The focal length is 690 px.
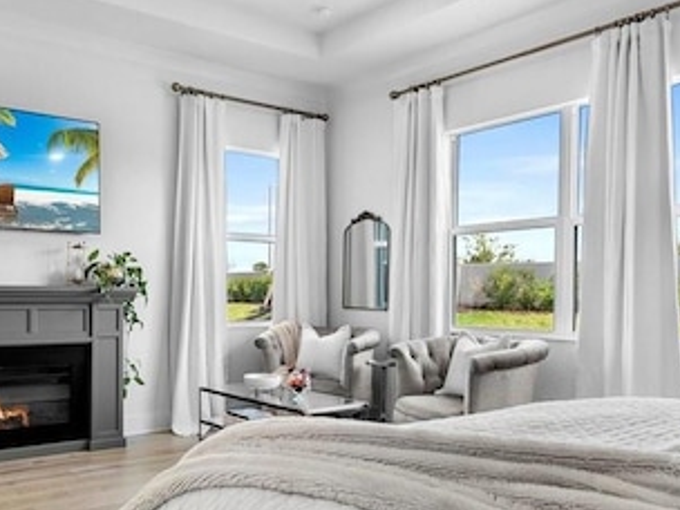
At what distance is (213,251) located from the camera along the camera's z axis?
5158mm

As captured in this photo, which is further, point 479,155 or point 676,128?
point 479,155

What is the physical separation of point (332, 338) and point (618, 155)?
7.34ft

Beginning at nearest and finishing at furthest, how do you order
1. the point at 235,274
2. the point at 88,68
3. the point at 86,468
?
the point at 86,468 < the point at 88,68 < the point at 235,274

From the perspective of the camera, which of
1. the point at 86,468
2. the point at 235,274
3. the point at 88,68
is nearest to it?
the point at 86,468

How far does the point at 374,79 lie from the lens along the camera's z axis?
5798 mm

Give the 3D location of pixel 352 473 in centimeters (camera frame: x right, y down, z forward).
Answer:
(2, 37, 117)

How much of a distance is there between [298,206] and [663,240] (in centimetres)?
271

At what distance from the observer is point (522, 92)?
494 cm

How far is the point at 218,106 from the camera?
17.3 ft

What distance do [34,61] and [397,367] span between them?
312cm

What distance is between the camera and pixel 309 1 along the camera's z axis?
471cm

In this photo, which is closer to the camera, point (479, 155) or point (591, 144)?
point (591, 144)

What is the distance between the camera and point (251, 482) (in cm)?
123

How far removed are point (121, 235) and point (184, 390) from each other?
4.01ft

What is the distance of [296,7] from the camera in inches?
189

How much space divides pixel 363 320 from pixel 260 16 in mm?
2497

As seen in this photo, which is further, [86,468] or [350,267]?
[350,267]

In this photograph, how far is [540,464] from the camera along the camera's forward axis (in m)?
1.17

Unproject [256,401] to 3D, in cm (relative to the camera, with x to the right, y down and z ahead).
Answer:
(-49, 84, 386)

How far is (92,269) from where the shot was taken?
14.7ft

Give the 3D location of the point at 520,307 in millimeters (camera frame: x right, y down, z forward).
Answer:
(1165, 367, 4945)

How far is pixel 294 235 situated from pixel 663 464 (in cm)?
475
